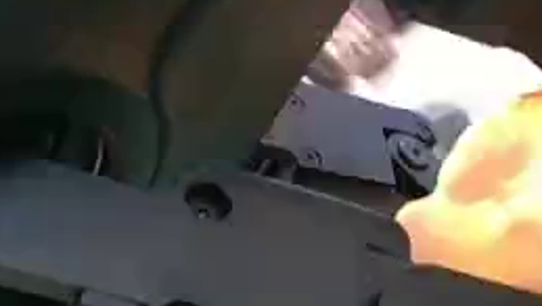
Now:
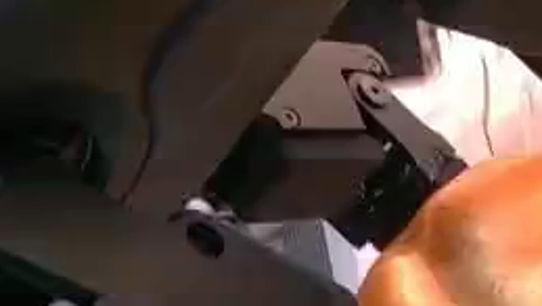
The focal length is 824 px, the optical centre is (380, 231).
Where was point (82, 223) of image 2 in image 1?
on the gripper
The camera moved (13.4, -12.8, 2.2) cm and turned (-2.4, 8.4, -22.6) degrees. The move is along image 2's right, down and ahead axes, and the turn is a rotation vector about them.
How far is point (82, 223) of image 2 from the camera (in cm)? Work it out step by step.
Match in image 1: it moves with the camera, so can't triangulate
Depth ≈ 6.6 cm
